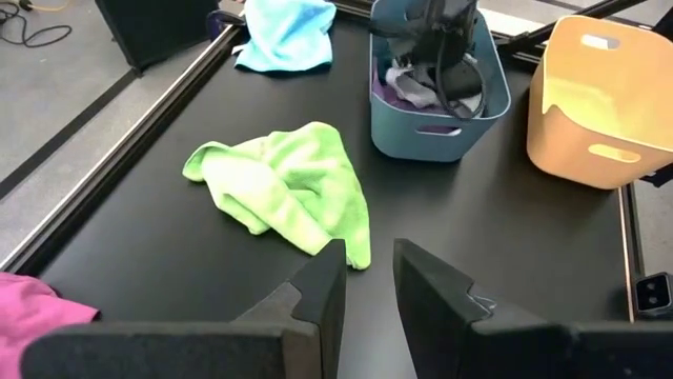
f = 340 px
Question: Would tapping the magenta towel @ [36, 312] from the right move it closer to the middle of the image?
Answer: No

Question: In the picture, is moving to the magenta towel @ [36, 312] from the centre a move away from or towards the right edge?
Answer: Away from

